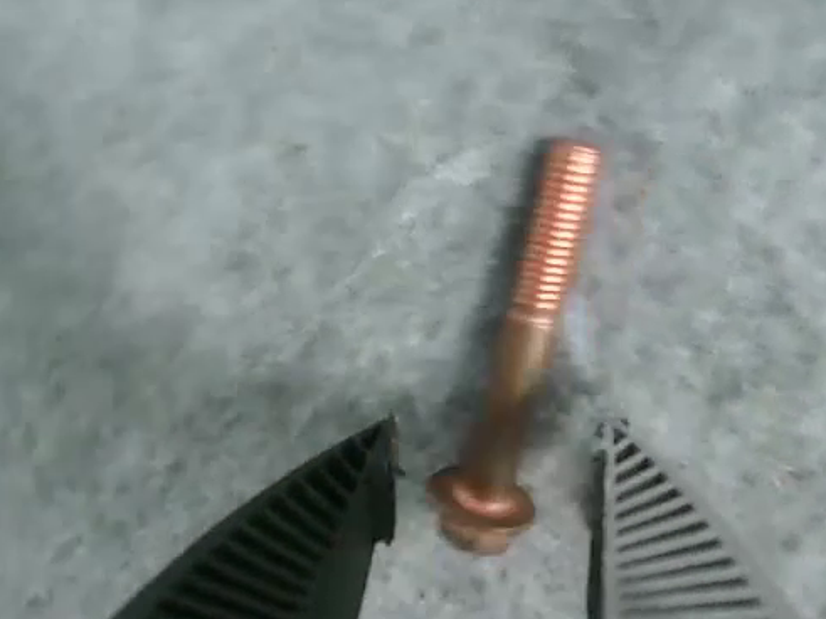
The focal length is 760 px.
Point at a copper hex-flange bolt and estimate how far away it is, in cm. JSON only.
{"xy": [483, 503], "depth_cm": 14.2}
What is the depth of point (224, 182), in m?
0.140
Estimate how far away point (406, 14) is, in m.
0.122
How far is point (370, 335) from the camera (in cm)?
14.6
